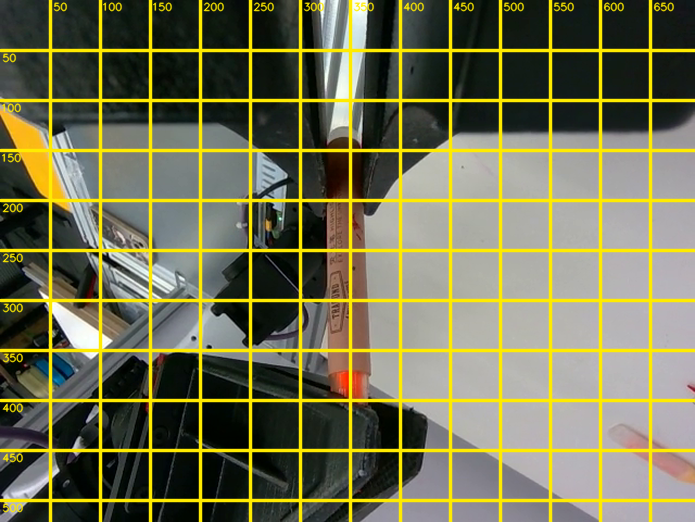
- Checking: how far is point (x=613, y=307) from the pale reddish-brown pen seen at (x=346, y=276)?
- Approx. 373 millimetres
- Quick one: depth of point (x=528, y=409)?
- Approx. 530 millimetres
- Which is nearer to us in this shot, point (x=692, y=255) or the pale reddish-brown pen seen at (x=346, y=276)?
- The pale reddish-brown pen seen at (x=346, y=276)
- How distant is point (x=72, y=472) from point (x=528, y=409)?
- Approx. 498 millimetres
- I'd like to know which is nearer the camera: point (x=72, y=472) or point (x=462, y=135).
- Point (x=72, y=472)
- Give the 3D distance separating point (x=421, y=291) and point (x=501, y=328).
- Approx. 96 millimetres
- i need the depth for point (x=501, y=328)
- Approx. 473 millimetres
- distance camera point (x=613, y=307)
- Approx. 388 millimetres
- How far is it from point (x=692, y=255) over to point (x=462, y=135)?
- Approx. 202 millimetres
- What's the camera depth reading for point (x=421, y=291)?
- Approx. 502 millimetres
